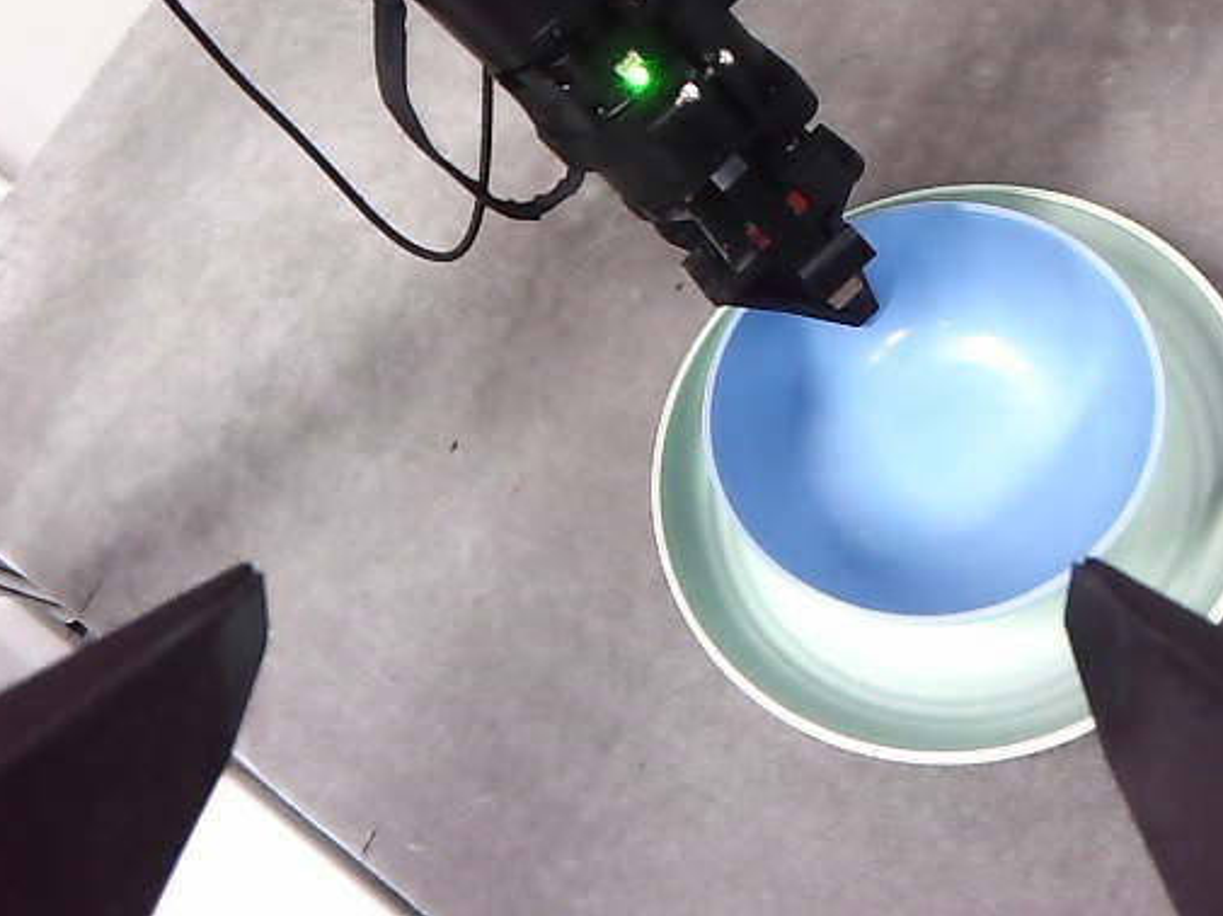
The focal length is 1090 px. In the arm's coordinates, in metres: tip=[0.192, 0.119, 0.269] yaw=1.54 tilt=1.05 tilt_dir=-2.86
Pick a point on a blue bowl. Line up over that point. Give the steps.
Blue bowl: at (923, 459)
Spot straight below the gripper: (1079, 894)
Offset right in the picture ≈ -0.020 m
Offset up in the picture ≈ 0.129 m
Picture right, in the arm's axes = (cos(yaw), sin(yaw)) = (cos(1.54), sin(1.54)) = (0.031, 1.000)
Picture up, in the arm's axes = (-sin(yaw), cos(yaw)) = (-1.000, 0.031)
Move = offset right × picture right + offset up × picture up = -0.020 × (0.031, 1.000) + 0.129 × (-1.000, 0.031) = (-0.130, -0.016) m
Target = tip + move = (0.192, 0.119) + (-0.130, -0.016) = (0.062, 0.103) m
Distance to move = √((-0.130)² + (-0.016)²) = 0.131 m
Lined up already (within 0.02 m)? 0.131 ≥ 0.02, so no
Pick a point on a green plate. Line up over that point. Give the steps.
Green plate: at (955, 689)
Spot straight below the gripper: (1079, 894)
Offset right in the picture ≈ -0.023 m
Offset up in the picture ≈ 0.055 m
Picture right, in the arm's axes = (cos(yaw), sin(yaw)) = (cos(1.54), sin(1.54)) = (0.031, 1.000)
Picture up, in the arm's axes = (-sin(yaw), cos(yaw)) = (-1.000, 0.031)
Move = offset right × picture right + offset up × picture up = -0.023 × (0.031, 1.000) + 0.055 × (-1.000, 0.031) = (-0.056, -0.021) m
Target = tip + move = (0.192, 0.119) + (-0.056, -0.021) = (0.136, 0.098) m
Distance to move = √((-0.056)² + (-0.021)²) = 0.060 m
Lined up already (within 0.02 m)? 0.060 ≥ 0.02, so no
